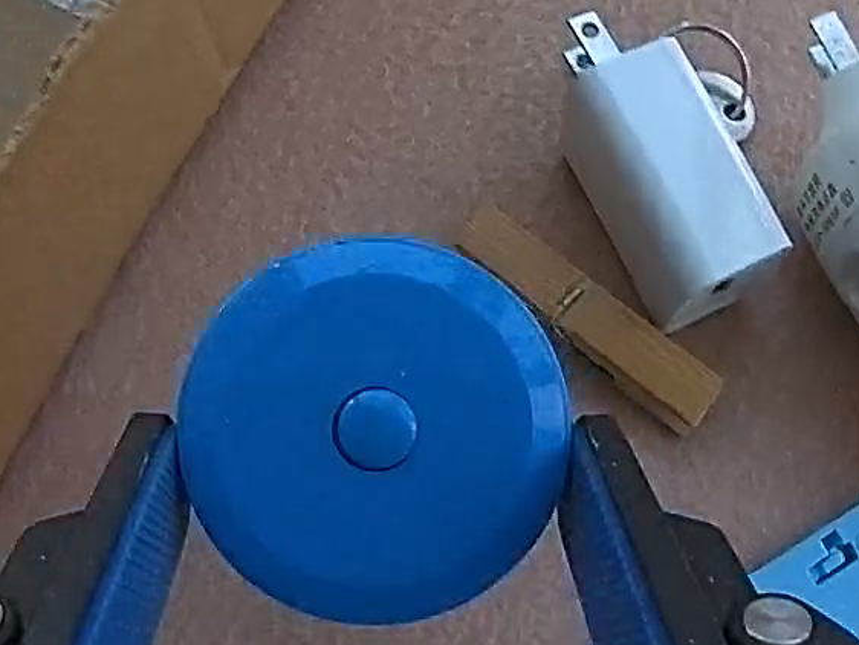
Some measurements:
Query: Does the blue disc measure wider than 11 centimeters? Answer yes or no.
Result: No.
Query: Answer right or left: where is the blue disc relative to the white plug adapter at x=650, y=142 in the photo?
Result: Left.
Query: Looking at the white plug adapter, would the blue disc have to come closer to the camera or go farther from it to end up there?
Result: Farther.
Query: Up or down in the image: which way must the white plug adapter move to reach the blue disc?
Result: Down.
